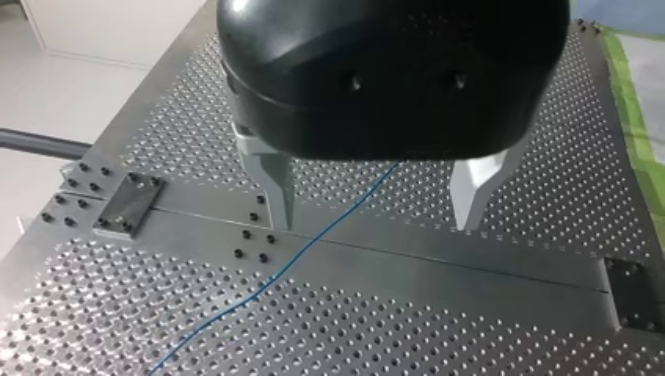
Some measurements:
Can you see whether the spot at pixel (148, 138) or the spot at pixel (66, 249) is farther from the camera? spot at pixel (148, 138)
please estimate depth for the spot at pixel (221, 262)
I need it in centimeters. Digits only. 56.0
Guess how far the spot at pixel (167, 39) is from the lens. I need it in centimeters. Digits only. 184.7
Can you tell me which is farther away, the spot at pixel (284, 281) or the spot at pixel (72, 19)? spot at pixel (72, 19)
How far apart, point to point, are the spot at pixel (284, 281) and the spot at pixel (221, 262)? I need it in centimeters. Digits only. 7.8
